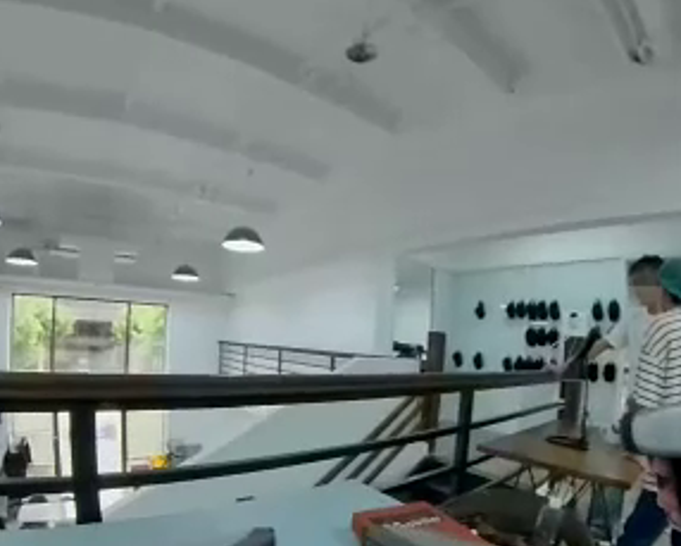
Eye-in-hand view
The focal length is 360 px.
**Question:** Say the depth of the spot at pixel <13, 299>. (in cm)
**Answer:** 510.5 centimeters

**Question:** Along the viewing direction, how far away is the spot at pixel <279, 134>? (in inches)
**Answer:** 185.8 inches

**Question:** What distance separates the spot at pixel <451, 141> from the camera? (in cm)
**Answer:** 401.7 centimeters

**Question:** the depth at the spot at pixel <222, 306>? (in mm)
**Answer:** 6929 millimeters

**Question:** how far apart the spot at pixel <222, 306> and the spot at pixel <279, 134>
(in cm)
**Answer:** 365.9 centimeters

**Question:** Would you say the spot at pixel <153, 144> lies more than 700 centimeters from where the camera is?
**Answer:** no

